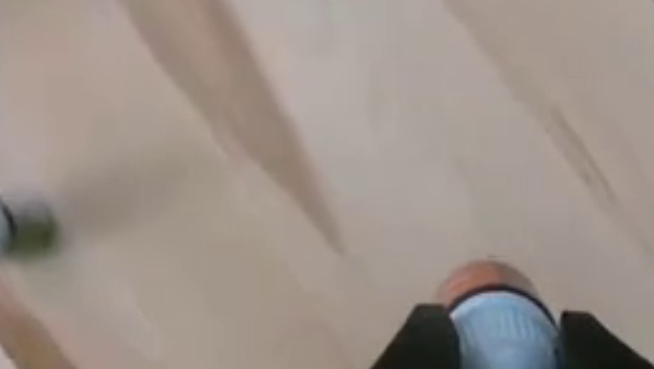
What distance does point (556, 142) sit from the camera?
24.7 cm

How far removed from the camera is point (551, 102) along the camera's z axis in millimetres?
248

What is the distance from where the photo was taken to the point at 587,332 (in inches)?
3.70

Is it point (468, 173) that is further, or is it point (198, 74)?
point (198, 74)

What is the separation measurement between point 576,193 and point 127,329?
14.9 cm

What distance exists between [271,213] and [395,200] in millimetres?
40

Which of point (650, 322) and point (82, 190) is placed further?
point (82, 190)

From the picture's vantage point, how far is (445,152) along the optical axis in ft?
0.83

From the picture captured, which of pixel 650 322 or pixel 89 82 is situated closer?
pixel 650 322

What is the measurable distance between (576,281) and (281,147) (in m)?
0.10

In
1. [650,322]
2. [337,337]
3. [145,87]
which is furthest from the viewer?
[145,87]

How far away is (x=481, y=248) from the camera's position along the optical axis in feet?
0.81

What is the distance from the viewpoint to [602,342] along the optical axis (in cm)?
9.0

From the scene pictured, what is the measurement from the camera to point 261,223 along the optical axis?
0.27 m

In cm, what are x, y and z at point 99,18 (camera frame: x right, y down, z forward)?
(-7.3, -5.4, 28.4)

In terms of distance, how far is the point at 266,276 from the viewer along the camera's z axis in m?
0.26

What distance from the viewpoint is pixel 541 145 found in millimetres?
248

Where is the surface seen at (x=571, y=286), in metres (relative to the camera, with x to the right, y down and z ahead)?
(0.075, 0.031, 0.240)

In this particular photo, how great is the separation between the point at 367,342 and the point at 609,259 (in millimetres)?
79

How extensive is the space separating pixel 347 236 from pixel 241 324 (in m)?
0.04

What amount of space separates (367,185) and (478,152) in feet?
0.12

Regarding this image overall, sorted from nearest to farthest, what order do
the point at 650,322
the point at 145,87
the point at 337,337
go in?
the point at 650,322
the point at 337,337
the point at 145,87

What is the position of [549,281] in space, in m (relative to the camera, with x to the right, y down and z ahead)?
(0.068, 0.030, 0.242)
